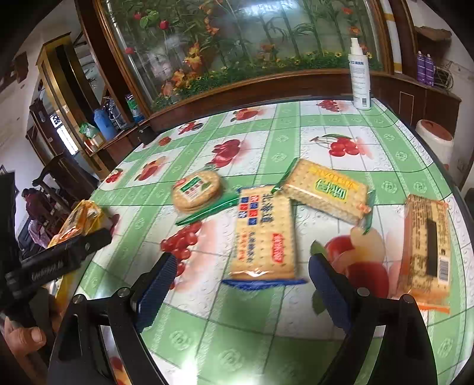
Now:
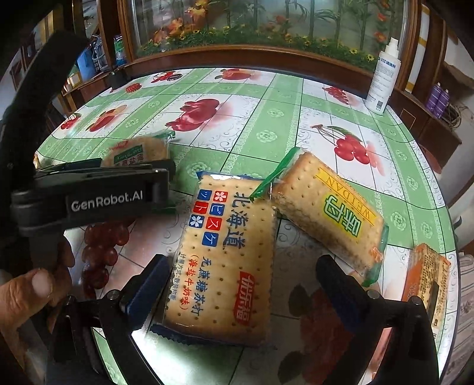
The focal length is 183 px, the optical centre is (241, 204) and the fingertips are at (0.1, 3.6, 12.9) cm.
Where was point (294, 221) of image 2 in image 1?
[302, 202]
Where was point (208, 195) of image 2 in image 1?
[247, 200]
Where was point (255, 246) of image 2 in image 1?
[280, 219]
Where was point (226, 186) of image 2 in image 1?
[257, 192]
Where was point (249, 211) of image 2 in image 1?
[273, 201]
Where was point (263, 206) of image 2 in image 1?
[281, 197]
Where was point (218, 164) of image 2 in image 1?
[250, 183]
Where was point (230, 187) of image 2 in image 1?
[259, 192]
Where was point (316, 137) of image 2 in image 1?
[314, 147]
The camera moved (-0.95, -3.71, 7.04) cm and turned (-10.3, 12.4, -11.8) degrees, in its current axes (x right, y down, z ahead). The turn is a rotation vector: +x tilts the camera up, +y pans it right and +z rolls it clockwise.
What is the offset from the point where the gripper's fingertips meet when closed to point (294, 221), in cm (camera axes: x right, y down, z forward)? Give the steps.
In image 1: (302, 202)
Lens distortion: small
Corrected for the turn = (302, 202) rotated by (10.3, -12.4, 11.8) degrees = (263, 178)
Shift in y = 178 - 221 = -43 px
Pixels from centre = 178 - 204 = -26 px
Depth = (focal length × move down - pixels from centre × move ahead) / shift = (183 × (-3.71) - (-26) × 7.04) / (-43) = (-678.93 - (-183.04)) / (-43) = -495.89 / (-43) = 11.5 cm
Right of the camera = (x - centre x) × depth / focal length = (294 - 241) × 11.5 / 183 = 3.3 cm
Down from the camera = (y - centre y) × depth / focal length = (221 - 204) × 11.5 / 183 = 1.1 cm
Offset = (right, down, depth) - fingertips = (3.3, 1.1, 11.5) - (0.1, 3.6, 12.9) = (3.2, -2.5, -1.4) cm
Between the fingers? no
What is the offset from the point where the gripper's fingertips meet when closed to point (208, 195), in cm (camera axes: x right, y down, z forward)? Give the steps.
In image 1: (247, 200)
Lens distortion: small
Corrected for the turn = (247, 200) rotated by (10.3, -12.4, 11.8) degrees = (211, 164)
Shift in y = 164 - 195 = -31 px
Pixels from centre = 164 - 204 = -40 px
Depth = (focal length × move down - pixels from centre × move ahead) / shift = (183 × (-3.71) - (-40) × 7.04) / (-31) = (-678.93 - (-281.6)) / (-31) = -397.33 / (-31) = 12.8 cm
Right of the camera = (x - centre x) × depth / focal length = (208 - 241) × 12.8 / 183 = -2.3 cm
Down from the camera = (y - centre y) × depth / focal length = (195 - 204) × 12.8 / 183 = -0.6 cm
Offset = (right, down, depth) - fingertips = (-2.3, -0.6, 12.8) - (0.1, 3.6, 12.9) = (-2.4, -4.2, -0.1) cm
Between the fingers? no
